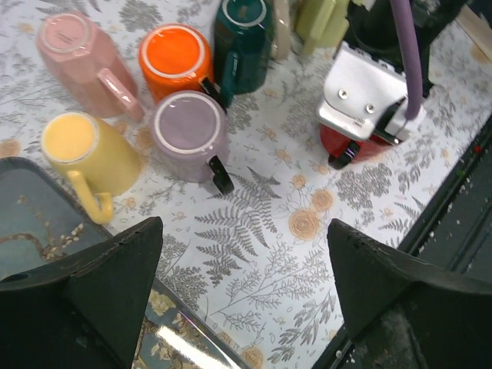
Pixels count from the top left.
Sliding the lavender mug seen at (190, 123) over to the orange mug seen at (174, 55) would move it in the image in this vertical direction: up.
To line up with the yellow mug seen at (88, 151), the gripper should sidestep left.
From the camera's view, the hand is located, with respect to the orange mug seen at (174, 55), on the right.
